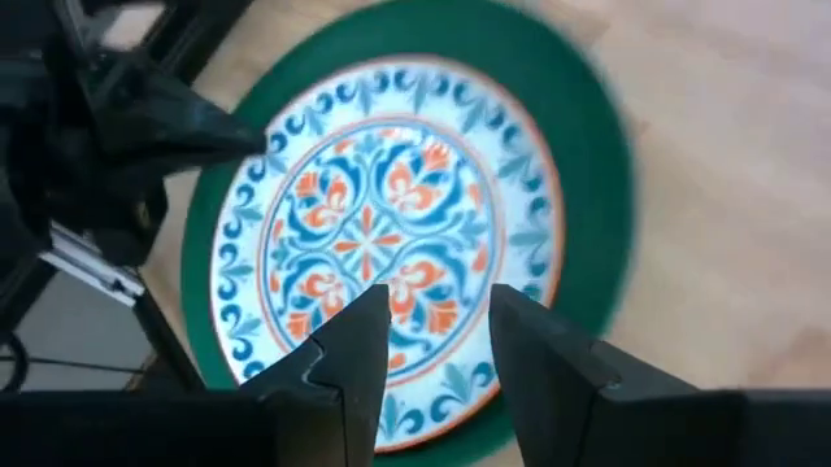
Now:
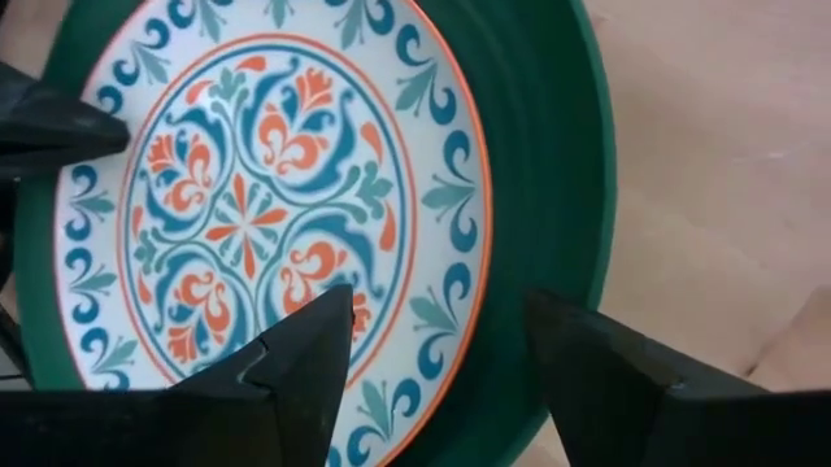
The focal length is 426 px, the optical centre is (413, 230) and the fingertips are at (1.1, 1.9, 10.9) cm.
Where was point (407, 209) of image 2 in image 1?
[496, 245]
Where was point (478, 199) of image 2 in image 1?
[551, 242]
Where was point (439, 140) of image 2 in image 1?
[526, 202]
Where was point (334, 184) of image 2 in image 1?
[442, 222]
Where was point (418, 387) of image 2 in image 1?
[491, 369]
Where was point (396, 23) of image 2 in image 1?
[504, 123]
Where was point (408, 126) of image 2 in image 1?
[503, 190]
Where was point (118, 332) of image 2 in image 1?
[249, 310]
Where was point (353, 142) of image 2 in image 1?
[460, 196]
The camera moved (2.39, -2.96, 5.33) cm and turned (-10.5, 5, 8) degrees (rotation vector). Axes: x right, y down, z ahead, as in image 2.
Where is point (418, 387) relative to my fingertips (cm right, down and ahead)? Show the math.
Same point in image 1: (491, 369)
Lens distortion: small
With the camera's turn undone = (491, 369) rotated by (10.5, -5, -8) degrees = (463, 277)
Shift in y = 277 - 387 = -110 px
Pixels from centre = 277 - 230 = 47 px
Depth = (focal length * move down - pixels from centre * move ahead) / shift = (426 * (-2.96) - 47 * 5.33) / (-110) = (-1260.96 - 250.51) / (-110) = -1511.47 / (-110) = 13.7 cm
Right of the camera = (x - centre x) * depth / focal length = (418 - 413) * 13.7 / 426 = 0.2 cm
Down from the camera = (y - centre y) * depth / focal length = (387 - 230) * 13.7 / 426 = 5.0 cm
From the fingertips = (right, down, depth) - fingertips = (0.2, 5.0, 13.7) - (1.1, 1.9, 10.9) = (-0.9, 3.1, 2.8) cm
Is that point where the fingertips would close? no
